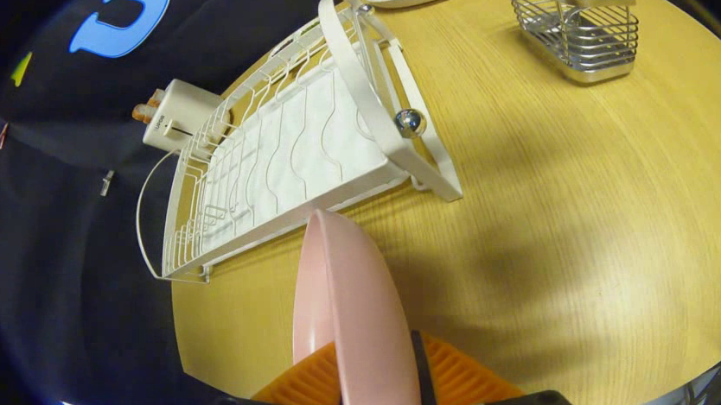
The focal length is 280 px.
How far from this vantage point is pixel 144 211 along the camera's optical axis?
32.98 inches

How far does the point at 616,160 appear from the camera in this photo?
0.127 m

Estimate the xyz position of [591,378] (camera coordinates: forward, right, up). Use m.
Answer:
(0.090, 0.134, -0.118)

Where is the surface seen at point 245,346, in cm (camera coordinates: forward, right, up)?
(29.0, -15.0, -20.1)

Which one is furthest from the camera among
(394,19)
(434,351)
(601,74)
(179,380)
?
(179,380)

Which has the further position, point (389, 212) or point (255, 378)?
point (255, 378)

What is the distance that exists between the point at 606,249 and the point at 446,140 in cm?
15.1

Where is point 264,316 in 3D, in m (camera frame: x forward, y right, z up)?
(0.281, -0.111, -0.143)

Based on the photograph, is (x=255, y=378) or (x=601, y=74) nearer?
(x=601, y=74)

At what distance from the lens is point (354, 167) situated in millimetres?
255

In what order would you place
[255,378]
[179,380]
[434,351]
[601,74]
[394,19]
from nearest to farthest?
[434,351] < [601,74] < [255,378] < [394,19] < [179,380]

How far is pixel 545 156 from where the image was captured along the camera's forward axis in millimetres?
161

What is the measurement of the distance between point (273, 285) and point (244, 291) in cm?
6.5

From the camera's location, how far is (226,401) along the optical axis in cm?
6.1

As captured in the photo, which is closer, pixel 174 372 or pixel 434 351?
pixel 434 351

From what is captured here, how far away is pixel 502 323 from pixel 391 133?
14.2cm

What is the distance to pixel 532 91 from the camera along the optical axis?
18.1 centimetres

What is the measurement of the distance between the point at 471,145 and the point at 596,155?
0.095 metres

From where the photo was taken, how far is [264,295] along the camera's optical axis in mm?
290

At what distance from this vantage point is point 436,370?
0.296 feet

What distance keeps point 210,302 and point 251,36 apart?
689 mm

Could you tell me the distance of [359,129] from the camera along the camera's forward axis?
260 millimetres

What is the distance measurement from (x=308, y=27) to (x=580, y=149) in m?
0.551
